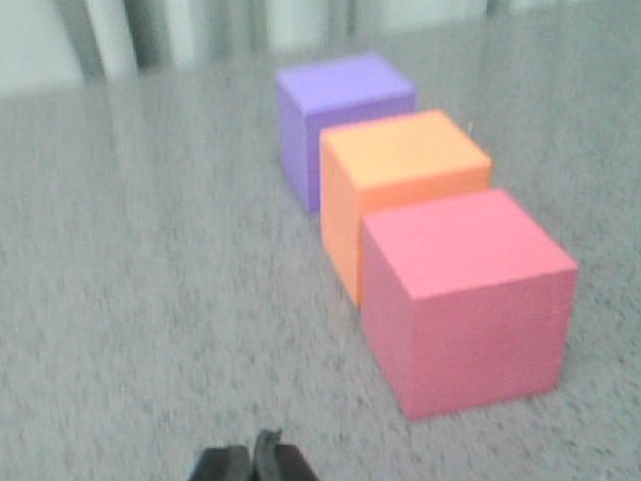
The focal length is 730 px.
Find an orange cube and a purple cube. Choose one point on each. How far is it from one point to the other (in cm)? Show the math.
Orange cube: pixel (405, 159), depth ≈ 31.9 cm
Purple cube: pixel (352, 89), depth ≈ 39.4 cm
Offset in the image plane ≈ 5.6 cm
Depth offset = 39.4 − 31.9 = 7.5 cm
Total distance = √(offset in the image plane² + depth offset²) = √(5.6² + 7.5²) = 9.4 cm
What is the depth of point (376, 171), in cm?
31.4
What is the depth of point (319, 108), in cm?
37.7
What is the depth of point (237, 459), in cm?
11.2
